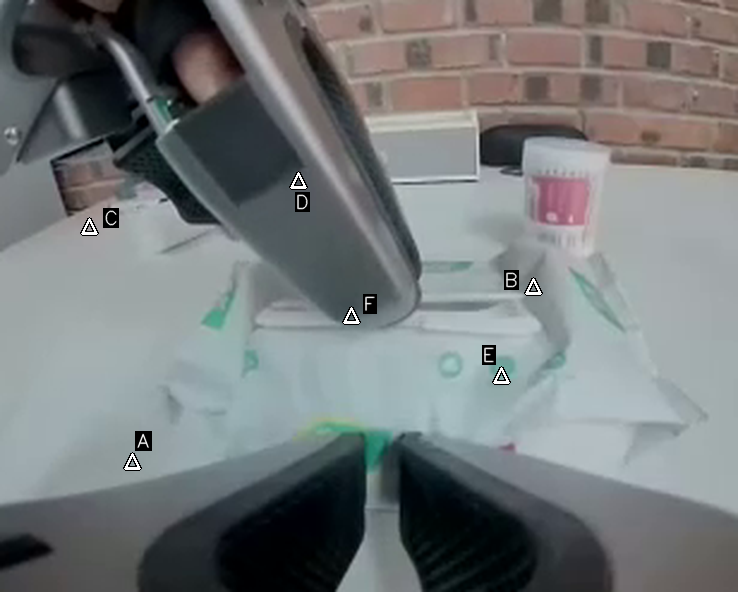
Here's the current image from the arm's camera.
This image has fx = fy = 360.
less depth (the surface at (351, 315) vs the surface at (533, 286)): The surface at (351, 315).
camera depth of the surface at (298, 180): 70 mm.
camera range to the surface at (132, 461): 138 mm.
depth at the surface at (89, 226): 468 mm.
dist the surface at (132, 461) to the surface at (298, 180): 148 mm.
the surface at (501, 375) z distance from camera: 104 mm.
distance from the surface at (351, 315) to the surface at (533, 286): 85 mm.
